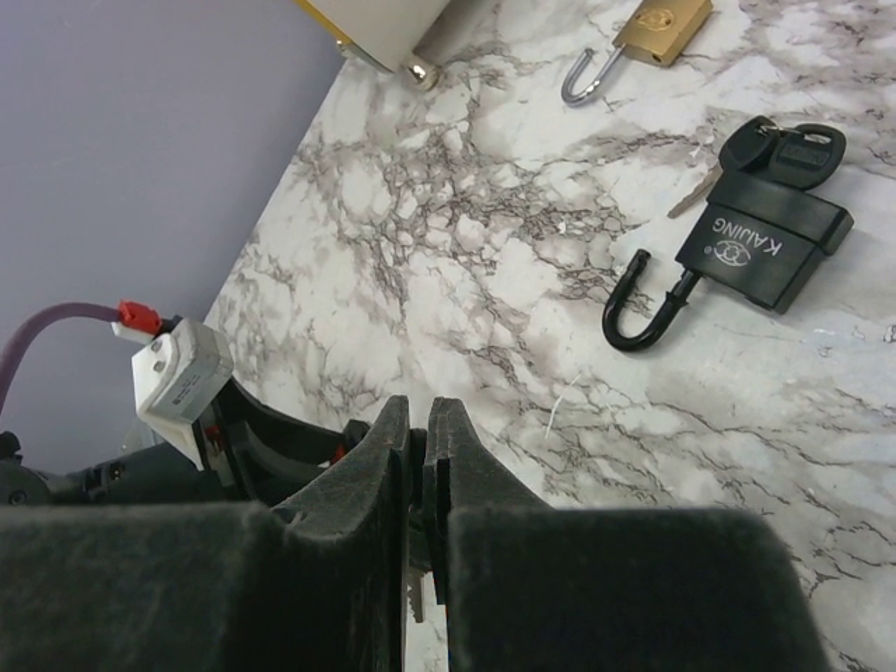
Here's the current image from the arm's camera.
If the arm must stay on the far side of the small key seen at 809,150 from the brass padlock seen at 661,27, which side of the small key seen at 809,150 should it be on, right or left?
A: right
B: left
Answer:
A
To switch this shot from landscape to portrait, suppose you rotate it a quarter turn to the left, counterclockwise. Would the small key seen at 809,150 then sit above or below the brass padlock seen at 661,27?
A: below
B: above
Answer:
B
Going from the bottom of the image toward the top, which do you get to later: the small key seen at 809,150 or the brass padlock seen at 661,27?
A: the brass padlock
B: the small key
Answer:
A
